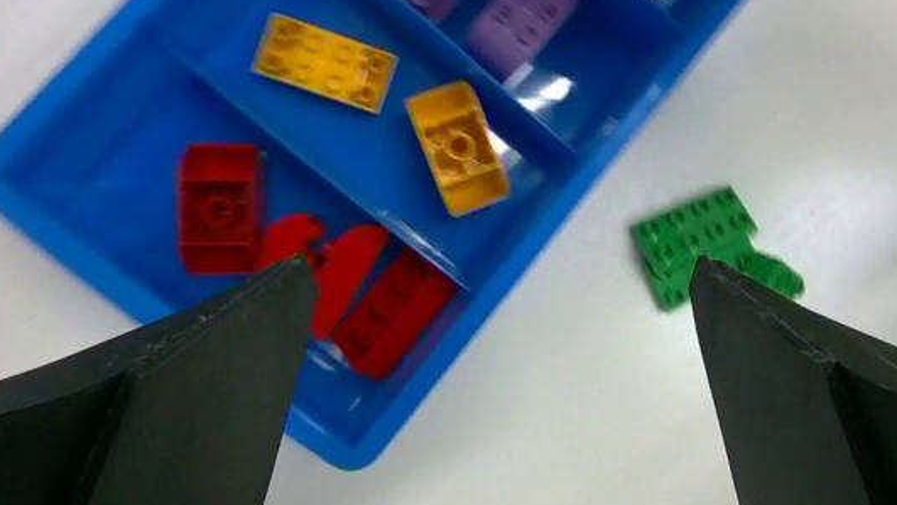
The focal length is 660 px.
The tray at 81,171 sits 260 mm from the gripper's fingertips.
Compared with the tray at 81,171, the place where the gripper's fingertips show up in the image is lower.
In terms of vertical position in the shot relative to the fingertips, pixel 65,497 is further down.
